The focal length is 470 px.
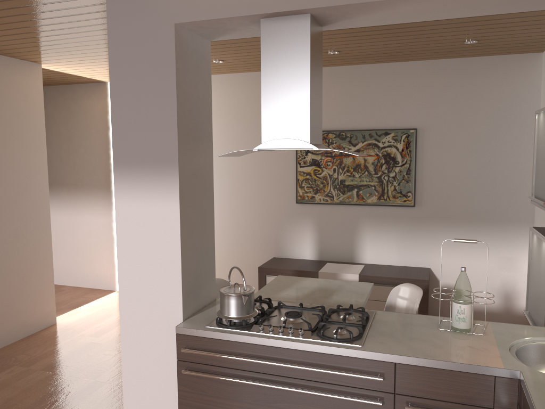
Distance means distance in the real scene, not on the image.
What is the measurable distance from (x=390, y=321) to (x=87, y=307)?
4207 millimetres

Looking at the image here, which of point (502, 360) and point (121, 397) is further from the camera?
point (121, 397)

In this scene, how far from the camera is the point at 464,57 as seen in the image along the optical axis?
4.56 m

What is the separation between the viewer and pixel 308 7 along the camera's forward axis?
2.11 metres

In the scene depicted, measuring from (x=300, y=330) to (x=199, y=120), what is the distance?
1.25 metres

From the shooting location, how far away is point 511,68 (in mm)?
4466

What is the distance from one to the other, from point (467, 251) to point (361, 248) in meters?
1.07

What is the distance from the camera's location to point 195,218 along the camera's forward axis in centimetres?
260

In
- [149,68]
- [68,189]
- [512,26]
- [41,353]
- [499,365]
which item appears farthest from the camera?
[68,189]

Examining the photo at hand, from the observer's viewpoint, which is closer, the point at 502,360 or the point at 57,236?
the point at 502,360

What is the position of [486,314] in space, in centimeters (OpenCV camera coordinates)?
(216, 111, 476)

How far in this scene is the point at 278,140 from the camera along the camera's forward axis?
2.29 meters

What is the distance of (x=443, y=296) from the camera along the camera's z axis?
4.88m

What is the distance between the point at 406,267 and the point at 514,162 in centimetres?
146

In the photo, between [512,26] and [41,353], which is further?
[41,353]

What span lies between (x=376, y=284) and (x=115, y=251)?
347 centimetres

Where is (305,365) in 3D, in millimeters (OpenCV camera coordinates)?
(156, 754, 2212)

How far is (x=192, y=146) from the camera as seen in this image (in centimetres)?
255

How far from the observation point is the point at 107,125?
237 inches

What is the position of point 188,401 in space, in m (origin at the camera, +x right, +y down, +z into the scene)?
(-0.44, 1.02, 2.45)

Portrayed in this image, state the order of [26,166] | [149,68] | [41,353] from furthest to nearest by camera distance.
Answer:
[26,166] > [41,353] > [149,68]

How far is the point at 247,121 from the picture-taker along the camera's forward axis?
17.7 ft

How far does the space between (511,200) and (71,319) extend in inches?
187
